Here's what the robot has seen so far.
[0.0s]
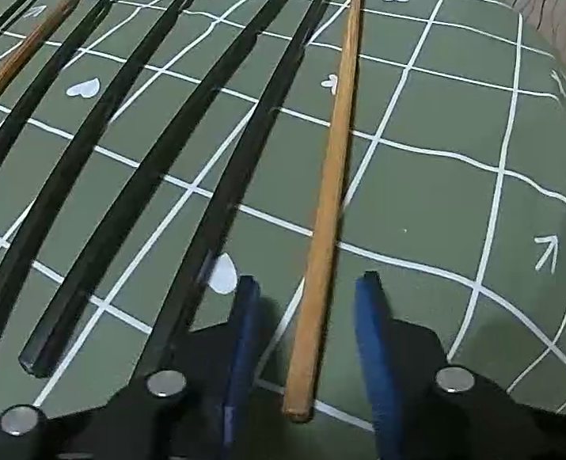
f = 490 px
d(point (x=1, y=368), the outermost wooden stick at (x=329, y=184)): 118 mm
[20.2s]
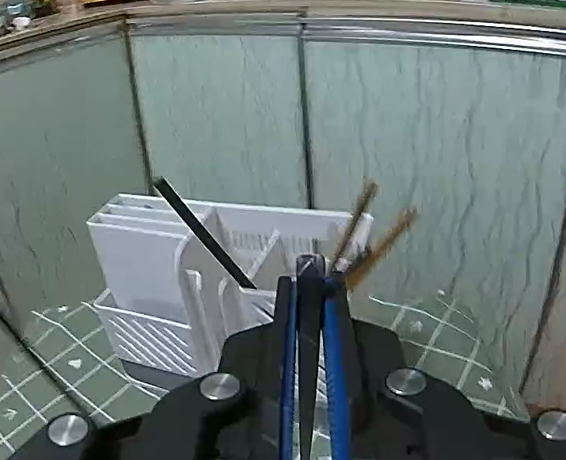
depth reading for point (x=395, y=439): 75 mm
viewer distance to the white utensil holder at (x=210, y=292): 379 mm
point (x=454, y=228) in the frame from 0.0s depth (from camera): 147 mm
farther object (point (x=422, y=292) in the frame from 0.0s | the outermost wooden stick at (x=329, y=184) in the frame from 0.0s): the outermost wooden stick at (x=329, y=184) in the frame from 0.0s
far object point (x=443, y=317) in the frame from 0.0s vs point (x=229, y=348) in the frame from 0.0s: point (x=443, y=317) in the frame from 0.0s
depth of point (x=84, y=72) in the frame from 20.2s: 915 mm
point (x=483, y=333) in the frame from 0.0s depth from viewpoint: 133 mm
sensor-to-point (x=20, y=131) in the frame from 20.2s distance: 829 mm
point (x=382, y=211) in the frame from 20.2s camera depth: 810 mm
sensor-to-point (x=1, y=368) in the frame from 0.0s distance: 120 mm
